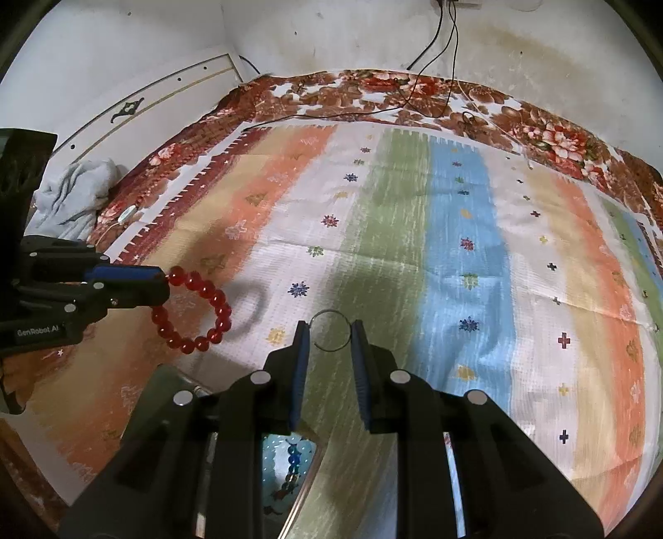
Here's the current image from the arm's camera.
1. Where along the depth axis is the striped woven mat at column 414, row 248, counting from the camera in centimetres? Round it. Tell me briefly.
About 30 centimeters from the camera.
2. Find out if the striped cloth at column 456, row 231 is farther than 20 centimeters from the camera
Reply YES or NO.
YES
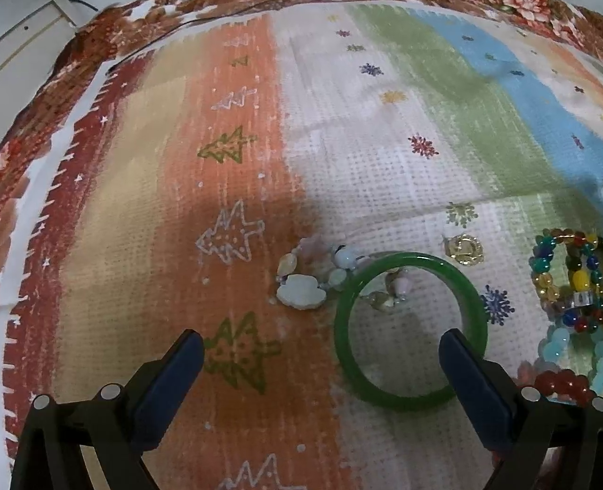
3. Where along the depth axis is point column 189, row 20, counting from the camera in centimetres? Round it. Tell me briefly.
About 38 centimeters from the camera.
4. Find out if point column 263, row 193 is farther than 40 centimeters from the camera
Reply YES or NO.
NO
